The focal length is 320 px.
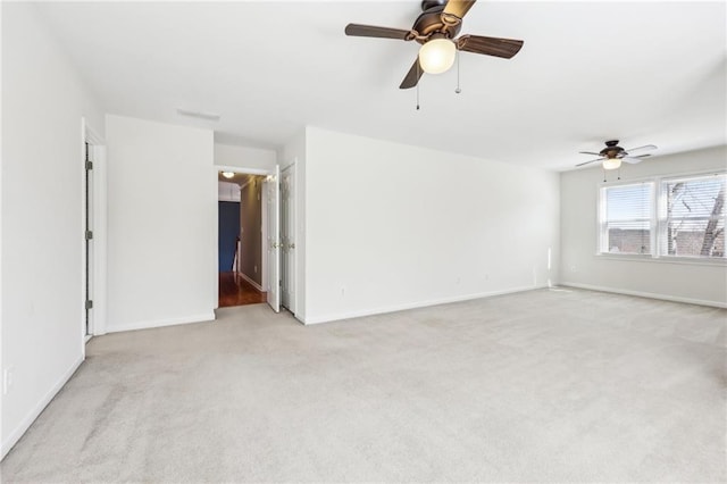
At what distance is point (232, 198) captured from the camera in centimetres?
948

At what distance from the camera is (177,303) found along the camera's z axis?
13.5 feet

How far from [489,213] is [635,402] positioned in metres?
4.18

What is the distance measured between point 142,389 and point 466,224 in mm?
5015

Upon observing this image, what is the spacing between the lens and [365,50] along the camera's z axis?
2430mm

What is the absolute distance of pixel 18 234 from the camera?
5.99ft

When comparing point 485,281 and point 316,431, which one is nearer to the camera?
point 316,431

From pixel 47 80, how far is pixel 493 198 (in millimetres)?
6055

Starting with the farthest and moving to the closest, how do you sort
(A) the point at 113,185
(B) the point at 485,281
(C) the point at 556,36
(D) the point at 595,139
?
(B) the point at 485,281 → (D) the point at 595,139 → (A) the point at 113,185 → (C) the point at 556,36

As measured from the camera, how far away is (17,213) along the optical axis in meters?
1.82

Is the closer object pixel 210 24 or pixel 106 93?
pixel 210 24

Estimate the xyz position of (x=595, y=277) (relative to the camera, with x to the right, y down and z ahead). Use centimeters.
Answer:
(487, 75, 677)

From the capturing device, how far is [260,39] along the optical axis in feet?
7.58

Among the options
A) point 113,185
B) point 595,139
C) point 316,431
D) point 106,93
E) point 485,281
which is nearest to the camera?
point 316,431

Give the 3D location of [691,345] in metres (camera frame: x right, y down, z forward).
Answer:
(3.47, 1.10, 3.42)

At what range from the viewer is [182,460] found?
164 centimetres

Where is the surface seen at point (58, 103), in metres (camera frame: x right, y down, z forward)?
(-2.25, -1.02, 2.38)

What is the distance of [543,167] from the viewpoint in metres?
6.76

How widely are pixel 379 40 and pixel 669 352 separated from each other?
3996 millimetres

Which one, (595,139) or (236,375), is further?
(595,139)

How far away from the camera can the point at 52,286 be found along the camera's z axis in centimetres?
227

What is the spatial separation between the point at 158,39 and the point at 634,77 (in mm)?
3899

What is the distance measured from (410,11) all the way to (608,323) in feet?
14.7
